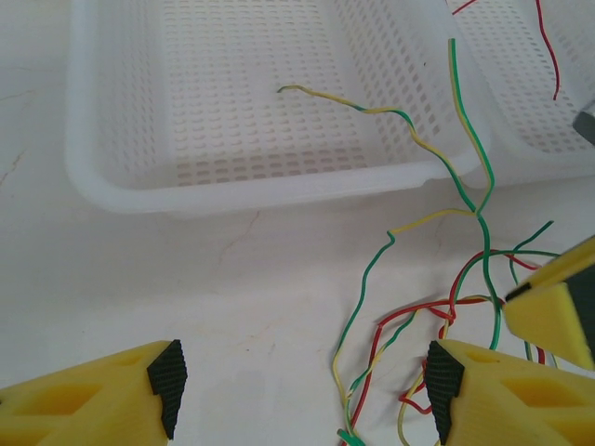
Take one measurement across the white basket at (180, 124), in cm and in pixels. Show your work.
Actual size: about 26.6 cm
Edges: (69, 107), (483, 107)
Size in the image = 483 - 69 = 414 px
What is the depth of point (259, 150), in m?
0.331
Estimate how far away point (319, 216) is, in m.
0.318
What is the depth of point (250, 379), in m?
0.260
